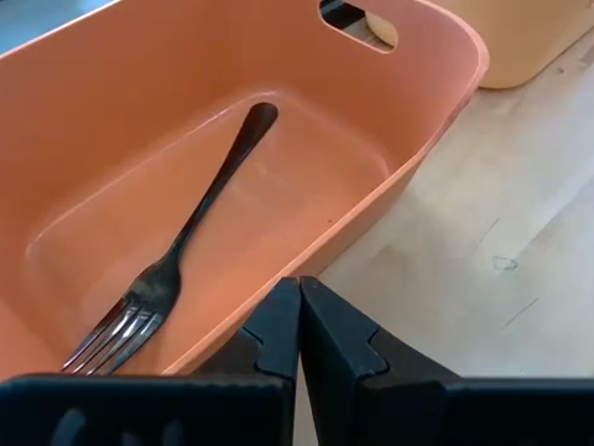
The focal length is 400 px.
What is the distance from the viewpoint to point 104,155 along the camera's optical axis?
0.207 meters

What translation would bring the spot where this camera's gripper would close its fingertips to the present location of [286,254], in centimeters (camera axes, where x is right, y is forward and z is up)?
(-0.7, 8.2, 0.5)

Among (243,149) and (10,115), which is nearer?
(10,115)

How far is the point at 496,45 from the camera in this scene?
0.226m

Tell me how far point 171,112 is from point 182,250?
85 mm

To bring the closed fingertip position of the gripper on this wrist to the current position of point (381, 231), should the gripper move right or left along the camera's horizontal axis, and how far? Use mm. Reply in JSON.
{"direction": "right", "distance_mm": 40}

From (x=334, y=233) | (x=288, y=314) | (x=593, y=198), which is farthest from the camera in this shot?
(x=593, y=198)

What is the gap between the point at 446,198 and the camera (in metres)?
0.212

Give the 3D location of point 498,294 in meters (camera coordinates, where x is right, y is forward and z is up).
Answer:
(0.088, 0.183, -0.031)

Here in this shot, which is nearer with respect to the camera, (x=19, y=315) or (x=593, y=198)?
(x=19, y=315)

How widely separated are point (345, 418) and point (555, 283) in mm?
160

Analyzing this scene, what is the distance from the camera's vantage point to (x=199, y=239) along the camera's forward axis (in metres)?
0.196

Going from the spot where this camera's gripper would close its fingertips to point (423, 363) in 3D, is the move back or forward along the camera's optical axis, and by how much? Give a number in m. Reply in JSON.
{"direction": "back", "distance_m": 0.046}

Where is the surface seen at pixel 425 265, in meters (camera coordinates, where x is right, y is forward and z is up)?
(0.059, 0.191, -0.020)

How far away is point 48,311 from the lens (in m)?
0.170

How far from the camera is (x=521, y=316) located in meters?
0.177

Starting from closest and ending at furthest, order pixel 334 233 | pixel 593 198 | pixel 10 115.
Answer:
pixel 334 233 < pixel 10 115 < pixel 593 198

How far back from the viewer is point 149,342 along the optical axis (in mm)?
169

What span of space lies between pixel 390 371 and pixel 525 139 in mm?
220

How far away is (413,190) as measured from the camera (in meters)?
0.216

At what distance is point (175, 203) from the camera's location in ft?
0.682

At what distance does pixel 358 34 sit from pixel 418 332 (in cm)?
21.7

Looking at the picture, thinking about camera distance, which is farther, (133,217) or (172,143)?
(172,143)

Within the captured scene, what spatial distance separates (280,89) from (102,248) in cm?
13.9

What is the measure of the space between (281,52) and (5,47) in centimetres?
226.2

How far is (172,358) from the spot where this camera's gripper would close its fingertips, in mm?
85

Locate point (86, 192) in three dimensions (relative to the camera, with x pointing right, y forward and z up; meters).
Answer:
(-0.114, 0.207, 0.016)
